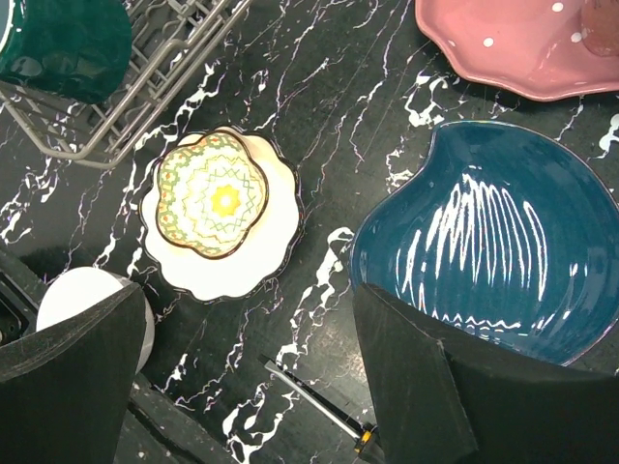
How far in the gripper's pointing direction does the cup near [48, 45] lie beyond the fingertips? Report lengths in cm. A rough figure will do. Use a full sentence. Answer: The forward offset of the cup near [48, 45] from the gripper's fingertips along the gripper's axis is 19 cm.
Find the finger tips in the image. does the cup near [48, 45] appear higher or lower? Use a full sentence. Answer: In the image, the cup near [48, 45] appears higher than the finger tips.
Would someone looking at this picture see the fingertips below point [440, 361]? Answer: No.
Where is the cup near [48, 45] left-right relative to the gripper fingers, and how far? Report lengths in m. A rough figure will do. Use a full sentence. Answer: To be in line with the cup near [48, 45], the fingertips should slide 0.13 m left.
